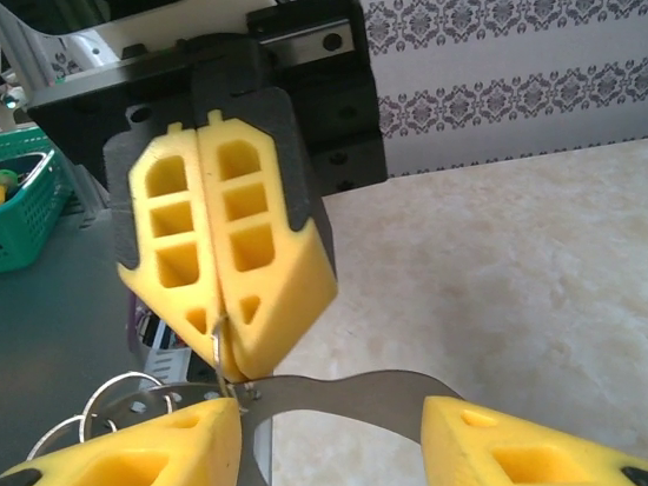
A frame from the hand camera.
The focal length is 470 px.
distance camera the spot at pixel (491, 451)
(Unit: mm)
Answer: 69 millimetres
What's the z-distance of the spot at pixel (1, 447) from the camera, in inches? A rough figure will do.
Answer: 16 inches
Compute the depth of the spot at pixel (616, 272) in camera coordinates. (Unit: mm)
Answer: 477 millimetres
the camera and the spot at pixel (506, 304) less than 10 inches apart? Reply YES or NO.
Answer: NO
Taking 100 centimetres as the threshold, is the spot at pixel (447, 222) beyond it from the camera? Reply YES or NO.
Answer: NO
